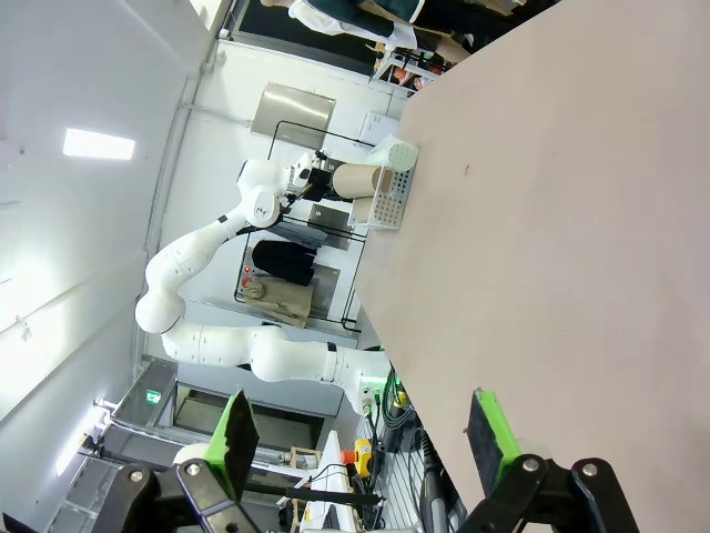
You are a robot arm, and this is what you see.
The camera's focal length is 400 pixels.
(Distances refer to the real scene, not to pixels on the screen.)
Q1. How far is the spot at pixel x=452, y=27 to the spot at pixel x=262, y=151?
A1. Roughly 2.61 meters in a straight line.

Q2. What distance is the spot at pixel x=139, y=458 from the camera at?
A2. Its depth is about 3.07 meters.

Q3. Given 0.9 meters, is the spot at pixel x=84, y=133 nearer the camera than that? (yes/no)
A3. no

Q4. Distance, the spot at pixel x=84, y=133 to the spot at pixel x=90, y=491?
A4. About 2.82 meters, straight-line.

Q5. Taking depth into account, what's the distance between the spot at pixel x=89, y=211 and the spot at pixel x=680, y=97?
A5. Approximately 3.05 meters.

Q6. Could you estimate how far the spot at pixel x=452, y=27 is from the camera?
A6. It's 1.72 meters away.

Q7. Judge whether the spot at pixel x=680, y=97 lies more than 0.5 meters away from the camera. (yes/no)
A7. no

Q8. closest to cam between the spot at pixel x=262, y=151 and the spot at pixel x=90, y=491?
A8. Closer: the spot at pixel x=90, y=491

